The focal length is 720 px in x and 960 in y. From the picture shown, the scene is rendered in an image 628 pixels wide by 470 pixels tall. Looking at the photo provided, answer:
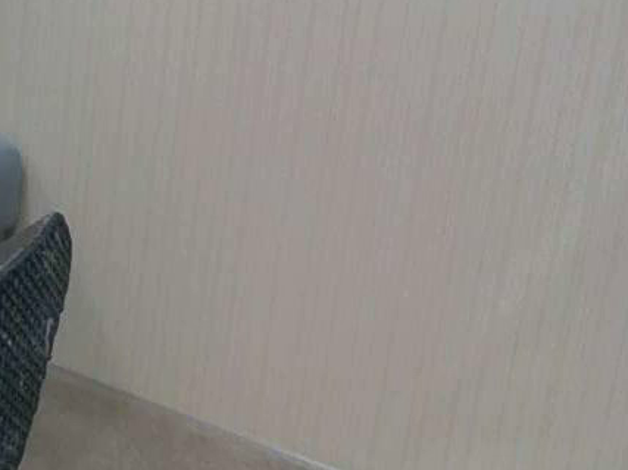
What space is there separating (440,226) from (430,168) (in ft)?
0.212

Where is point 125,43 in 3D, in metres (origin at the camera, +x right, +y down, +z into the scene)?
(-0.286, -0.217, 1.071)

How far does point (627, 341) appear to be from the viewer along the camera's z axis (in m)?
0.970

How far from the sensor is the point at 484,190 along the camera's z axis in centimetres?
98.4

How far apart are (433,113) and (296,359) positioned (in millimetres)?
350

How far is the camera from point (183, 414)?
3.805 ft

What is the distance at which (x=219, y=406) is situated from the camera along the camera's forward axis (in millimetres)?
1144

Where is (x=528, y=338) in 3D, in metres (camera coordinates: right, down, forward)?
(0.301, 0.110, 1.006)

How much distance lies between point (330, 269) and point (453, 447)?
0.270m

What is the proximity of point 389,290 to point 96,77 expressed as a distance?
1.669 feet

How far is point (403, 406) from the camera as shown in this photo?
3.518 feet

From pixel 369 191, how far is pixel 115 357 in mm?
475

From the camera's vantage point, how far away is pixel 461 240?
3.300ft

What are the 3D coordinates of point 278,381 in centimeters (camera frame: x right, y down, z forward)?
(-5.6, 17.1, 111.2)

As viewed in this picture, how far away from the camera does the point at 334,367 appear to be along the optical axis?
1087 mm

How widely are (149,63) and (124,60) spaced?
0.041m

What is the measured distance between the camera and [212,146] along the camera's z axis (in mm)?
1068

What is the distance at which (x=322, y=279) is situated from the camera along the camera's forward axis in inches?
41.93
